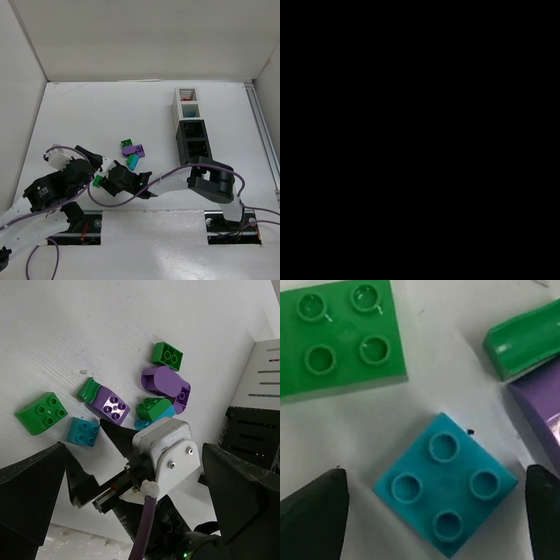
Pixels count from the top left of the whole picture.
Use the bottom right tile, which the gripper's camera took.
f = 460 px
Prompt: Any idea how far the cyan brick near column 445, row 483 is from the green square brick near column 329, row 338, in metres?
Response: I'd say 0.055 m.

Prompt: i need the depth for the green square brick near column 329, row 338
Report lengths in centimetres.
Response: That's 13.6 cm.

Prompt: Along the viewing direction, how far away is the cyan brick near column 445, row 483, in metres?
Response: I'd say 0.135 m.

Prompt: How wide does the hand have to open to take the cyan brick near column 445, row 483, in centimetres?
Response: It's about 3.1 cm across.

